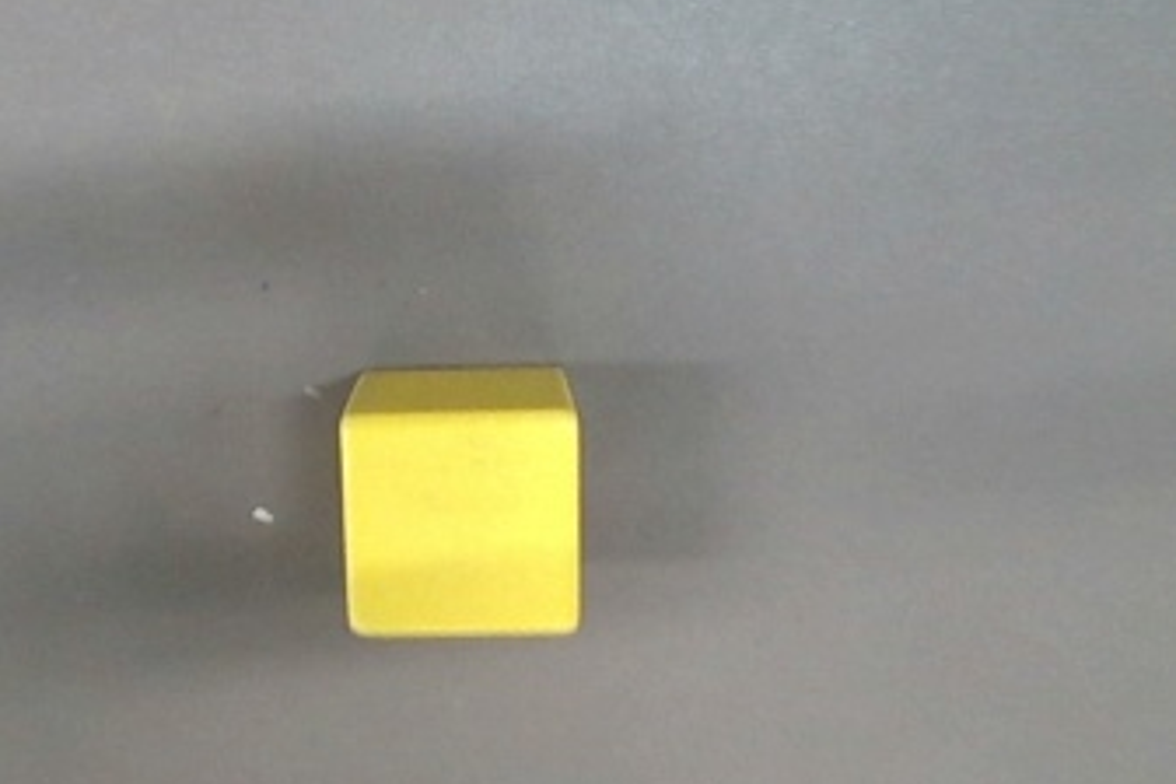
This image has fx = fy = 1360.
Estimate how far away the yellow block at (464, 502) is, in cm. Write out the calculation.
Real size ≈ 5.1 cm
Edge pixels: (342, 506), (583, 499)
Size in the image = √((583 − 342)² + (506 − 499)²) = 241 px
Depth = focal length × real size / size in the image = 1360 × 5.1 / 241 = 28.8 cm
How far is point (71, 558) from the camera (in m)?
0.340
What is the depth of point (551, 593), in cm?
28.9
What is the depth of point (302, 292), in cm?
32.6
